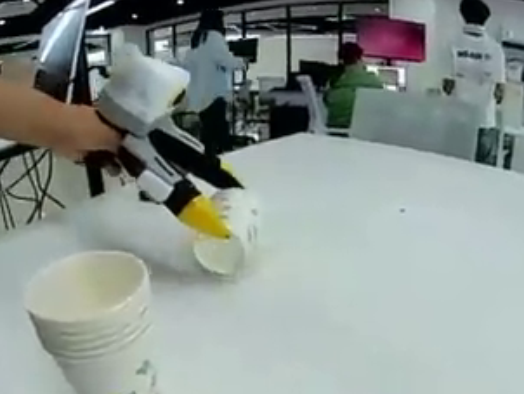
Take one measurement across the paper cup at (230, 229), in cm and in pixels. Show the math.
Physical size: about 10.0 cm
Endpoints: (213, 271), (247, 191)
Size in the image = sqrt((247 - 213)^2 + (271 - 191)^2) = 87 px
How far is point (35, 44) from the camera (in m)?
4.471
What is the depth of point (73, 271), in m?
0.217
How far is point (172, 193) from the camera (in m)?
0.338
